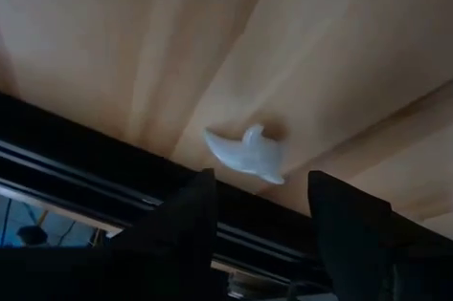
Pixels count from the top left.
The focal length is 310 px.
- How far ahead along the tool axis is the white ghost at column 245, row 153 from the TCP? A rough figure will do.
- about 0.01 m
